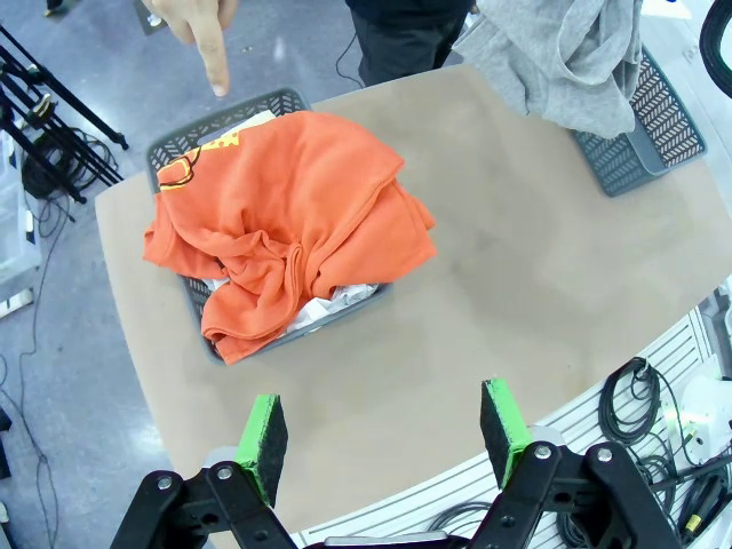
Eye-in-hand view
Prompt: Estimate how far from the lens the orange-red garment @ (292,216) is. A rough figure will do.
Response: Roughly 44cm.

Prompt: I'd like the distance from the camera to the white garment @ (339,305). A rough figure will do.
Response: It's about 45cm away.

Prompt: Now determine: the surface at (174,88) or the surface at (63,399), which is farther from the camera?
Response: The surface at (174,88) is the farther one.

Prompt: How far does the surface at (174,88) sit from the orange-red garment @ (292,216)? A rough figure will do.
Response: I'd say 158cm.

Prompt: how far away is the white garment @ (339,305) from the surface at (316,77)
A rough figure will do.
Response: Around 148cm, point to point.

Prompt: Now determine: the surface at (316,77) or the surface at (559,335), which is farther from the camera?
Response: Looks like the surface at (316,77).

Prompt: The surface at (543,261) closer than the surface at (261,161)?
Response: no

